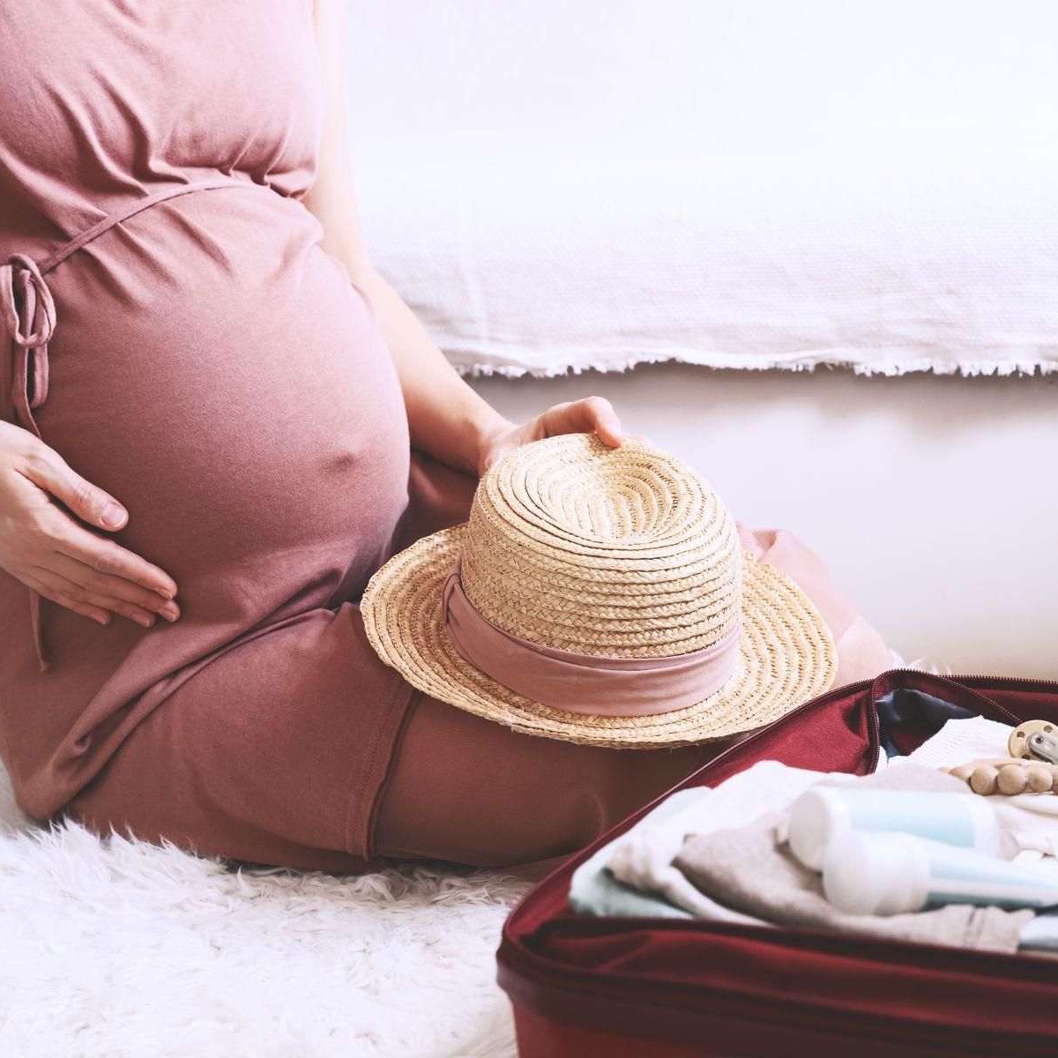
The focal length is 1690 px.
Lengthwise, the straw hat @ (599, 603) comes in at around 30.7 cm.
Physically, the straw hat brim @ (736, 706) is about 32.6 cm in length.
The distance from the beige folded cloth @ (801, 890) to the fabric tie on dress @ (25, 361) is 63.0 cm.
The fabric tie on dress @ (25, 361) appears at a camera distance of 115.9 cm.
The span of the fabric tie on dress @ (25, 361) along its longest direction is 28.4 cm.
